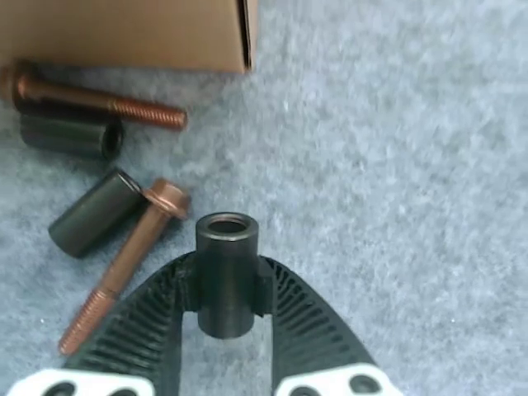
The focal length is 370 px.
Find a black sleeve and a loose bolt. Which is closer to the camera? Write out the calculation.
Black sleeve: pixel (224, 247), depth ~ 10.4 cm
Loose bolt: pixel (102, 101), depth ~ 15.0 cm
Comparison: 10.4 < 15.0
Closer to the camera: black sleeve
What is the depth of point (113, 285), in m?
0.14
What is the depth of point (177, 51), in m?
0.14
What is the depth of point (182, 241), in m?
0.15
